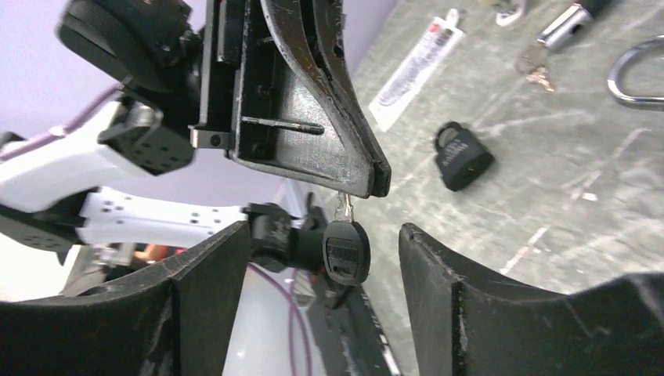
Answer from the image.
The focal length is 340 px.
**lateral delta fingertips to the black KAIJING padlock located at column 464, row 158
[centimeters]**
13.6 cm right

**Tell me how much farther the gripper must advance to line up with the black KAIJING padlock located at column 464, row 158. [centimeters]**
16.8 cm

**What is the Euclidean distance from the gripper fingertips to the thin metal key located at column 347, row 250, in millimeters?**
16 mm

